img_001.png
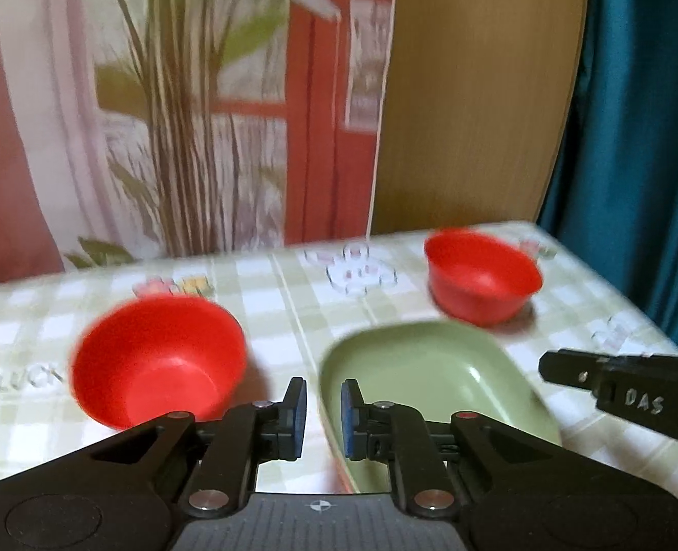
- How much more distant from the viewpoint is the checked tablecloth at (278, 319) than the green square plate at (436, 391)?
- about 66 millimetres
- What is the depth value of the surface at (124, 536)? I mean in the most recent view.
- about 41 millimetres
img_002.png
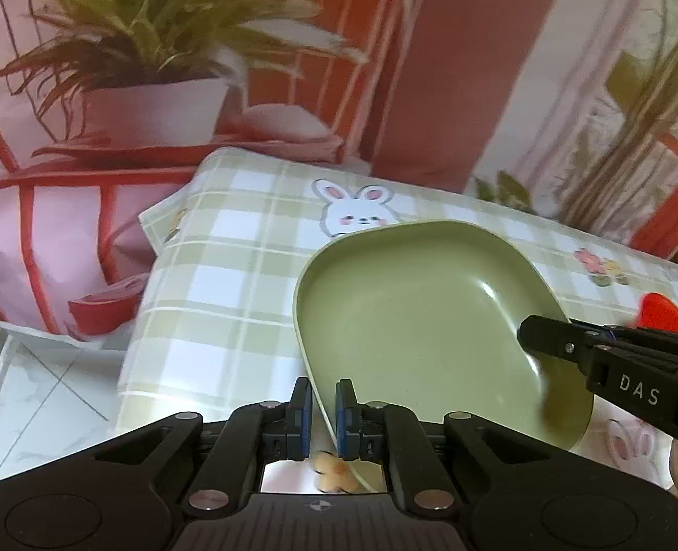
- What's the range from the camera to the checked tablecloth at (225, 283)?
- about 257 millimetres
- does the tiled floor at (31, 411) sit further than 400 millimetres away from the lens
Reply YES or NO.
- YES
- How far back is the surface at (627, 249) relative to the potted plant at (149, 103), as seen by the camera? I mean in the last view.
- about 100 millimetres
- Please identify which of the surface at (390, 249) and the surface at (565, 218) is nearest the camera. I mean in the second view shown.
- the surface at (390, 249)
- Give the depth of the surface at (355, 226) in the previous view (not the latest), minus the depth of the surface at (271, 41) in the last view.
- 211 millimetres
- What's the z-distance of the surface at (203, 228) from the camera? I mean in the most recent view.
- about 289 millimetres
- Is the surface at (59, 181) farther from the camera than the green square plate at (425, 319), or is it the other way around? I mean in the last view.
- the surface at (59, 181)
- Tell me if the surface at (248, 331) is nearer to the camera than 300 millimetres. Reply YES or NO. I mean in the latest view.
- YES
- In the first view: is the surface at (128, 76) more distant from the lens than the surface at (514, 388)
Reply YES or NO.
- YES
